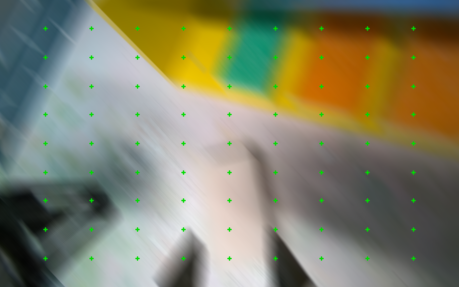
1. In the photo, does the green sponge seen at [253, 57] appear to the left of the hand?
no
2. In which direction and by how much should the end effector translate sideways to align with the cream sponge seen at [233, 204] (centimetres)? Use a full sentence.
Relative to the jaws, the side-to-side position of the cream sponge seen at [233, 204] is 0.2 cm to the right.
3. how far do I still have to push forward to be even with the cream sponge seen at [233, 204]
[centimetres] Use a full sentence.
The forward offset of the cream sponge seen at [233, 204] from the gripper's fingertips along the approach axis is 7.6 cm.
